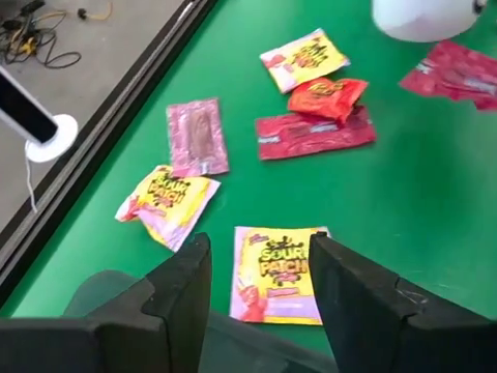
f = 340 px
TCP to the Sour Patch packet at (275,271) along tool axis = 13.9 cm.
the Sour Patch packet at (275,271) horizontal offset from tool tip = Right 2.5 cm.
